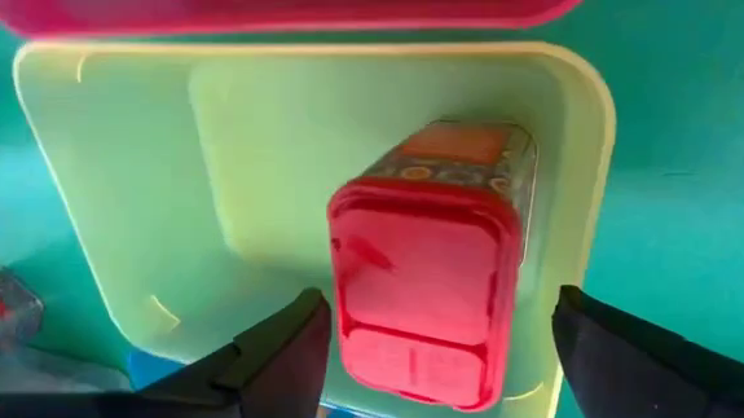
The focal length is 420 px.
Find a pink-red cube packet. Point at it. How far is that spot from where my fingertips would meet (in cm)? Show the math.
Where the fingertips would meet: at (441, 313), depth ≈ 11.0 cm
Pink-red cube packet: at (425, 280), depth ≈ 10.5 cm
Forward = object depth − fingertip depth = 10.5 − 11.0 = -0.5 cm
Right of the fingertips ≈ -0.4 cm
Down from the fingertips ≈ -0.9 cm
Total distance = √(forward² + right² + down²) = √((-0.5)² + (-0.4)² + (-0.9)²) = 1.1 cm
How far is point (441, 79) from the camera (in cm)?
16.3
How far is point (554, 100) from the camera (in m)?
0.152
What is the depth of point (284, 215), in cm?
22.1
